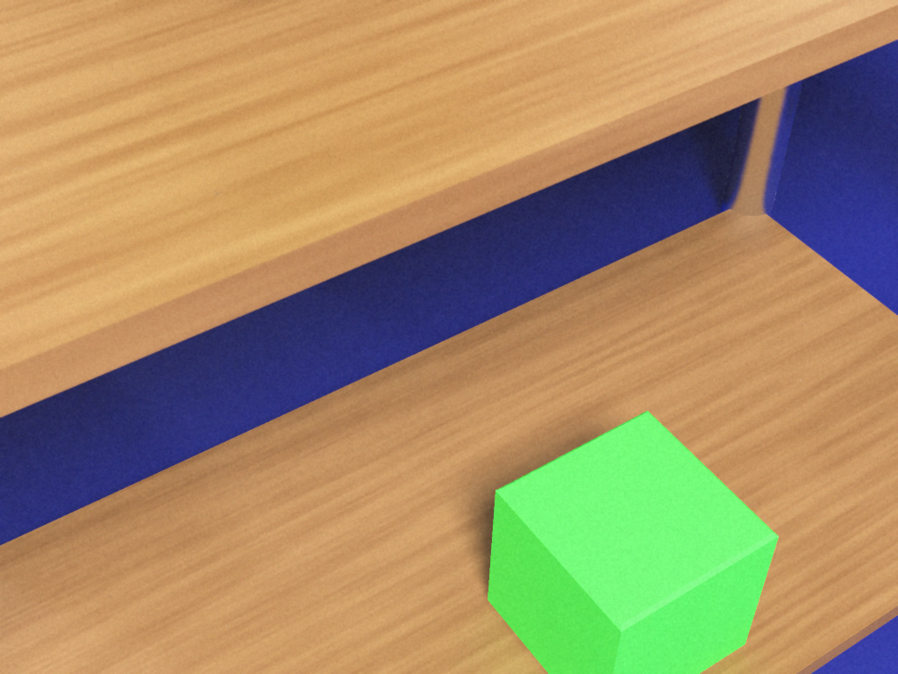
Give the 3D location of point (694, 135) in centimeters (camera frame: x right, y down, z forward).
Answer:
(9.6, -7.9, 53.6)

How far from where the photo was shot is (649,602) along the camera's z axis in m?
0.31

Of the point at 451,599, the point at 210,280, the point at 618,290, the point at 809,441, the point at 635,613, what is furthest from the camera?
the point at 618,290

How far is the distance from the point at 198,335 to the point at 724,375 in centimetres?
17.1

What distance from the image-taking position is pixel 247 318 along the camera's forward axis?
0.46 metres

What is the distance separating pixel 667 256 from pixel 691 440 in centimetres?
8.4

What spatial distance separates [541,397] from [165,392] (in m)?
0.12

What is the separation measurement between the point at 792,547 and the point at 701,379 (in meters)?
0.07

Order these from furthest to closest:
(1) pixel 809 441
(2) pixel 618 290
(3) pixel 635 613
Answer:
(2) pixel 618 290
(1) pixel 809 441
(3) pixel 635 613

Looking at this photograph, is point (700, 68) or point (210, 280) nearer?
point (210, 280)

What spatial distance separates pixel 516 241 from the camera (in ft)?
1.60

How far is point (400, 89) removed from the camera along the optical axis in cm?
17.7

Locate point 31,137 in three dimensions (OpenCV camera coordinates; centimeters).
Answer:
(-5.1, -2.4, 16.8)

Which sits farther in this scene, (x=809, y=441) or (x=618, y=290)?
(x=618, y=290)

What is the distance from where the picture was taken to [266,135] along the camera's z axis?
170 mm

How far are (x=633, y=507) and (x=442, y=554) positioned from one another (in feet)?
0.23

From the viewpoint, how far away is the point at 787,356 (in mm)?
441

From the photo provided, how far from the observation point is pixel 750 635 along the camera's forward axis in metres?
0.36

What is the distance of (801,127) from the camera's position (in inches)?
21.31

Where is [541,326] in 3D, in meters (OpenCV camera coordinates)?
(0.030, -0.004, 0.448)

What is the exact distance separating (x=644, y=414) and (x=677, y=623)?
0.06 metres

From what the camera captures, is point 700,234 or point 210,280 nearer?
point 210,280

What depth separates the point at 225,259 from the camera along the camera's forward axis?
153 mm
